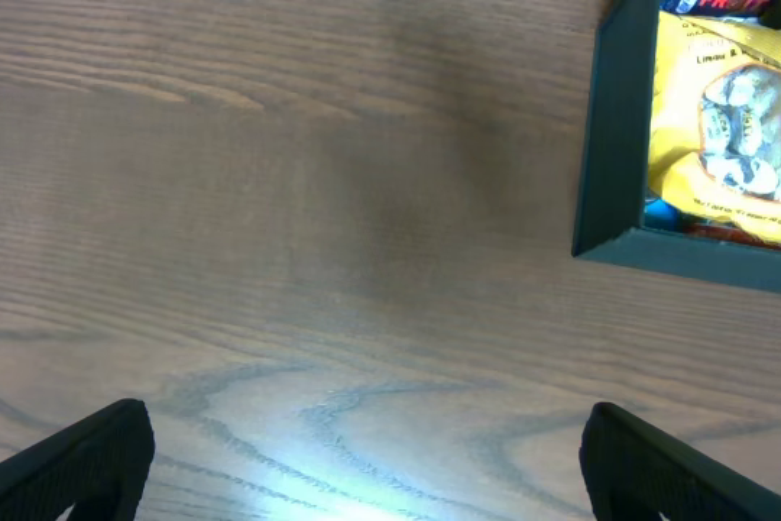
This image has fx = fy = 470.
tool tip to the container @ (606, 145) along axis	0.230 m.
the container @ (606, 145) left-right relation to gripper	Right.
